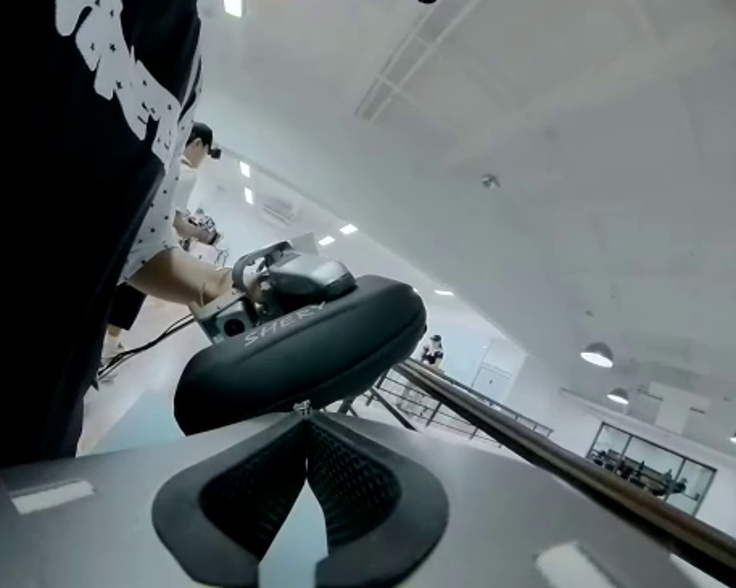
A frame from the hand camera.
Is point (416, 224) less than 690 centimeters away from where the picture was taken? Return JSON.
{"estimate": true}

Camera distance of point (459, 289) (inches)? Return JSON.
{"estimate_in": 153.4}

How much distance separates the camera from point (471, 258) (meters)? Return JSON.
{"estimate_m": 3.794}

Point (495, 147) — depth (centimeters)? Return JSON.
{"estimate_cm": 266.3}

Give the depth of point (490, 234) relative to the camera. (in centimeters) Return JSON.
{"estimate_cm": 373.2}

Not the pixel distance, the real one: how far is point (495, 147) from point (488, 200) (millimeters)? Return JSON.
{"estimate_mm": 1002}

